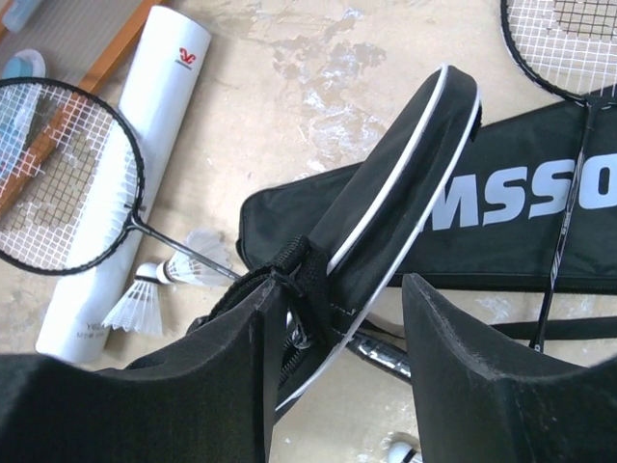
Question: If the robot picked up the white tube located at (174, 40) and carried it over to the shuttlecock located at (135, 315), would it move up or down in the image?
Answer: down

Question: Hey, are your fingertips off to the left of the shuttlecock located at (135, 315)? Write 1 for yes and 0 for no.
Answer: 0

Question: Quick one: left or right to back the gripper off from the white tube located at (174, 40)?
Answer: right

